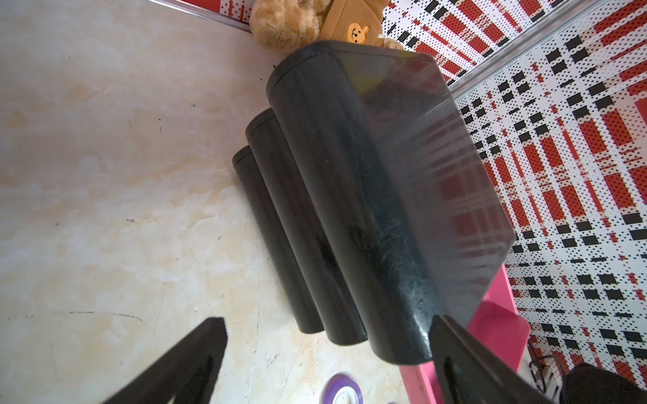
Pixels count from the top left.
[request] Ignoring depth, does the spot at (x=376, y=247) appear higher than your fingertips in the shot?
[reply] yes
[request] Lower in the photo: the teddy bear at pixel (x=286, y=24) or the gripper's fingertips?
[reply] the gripper's fingertips
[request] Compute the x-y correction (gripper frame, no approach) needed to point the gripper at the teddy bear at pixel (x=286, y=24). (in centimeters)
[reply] left: 4.6 and up: 14.3
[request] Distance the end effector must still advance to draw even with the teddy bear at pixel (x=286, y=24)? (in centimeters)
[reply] 28.0
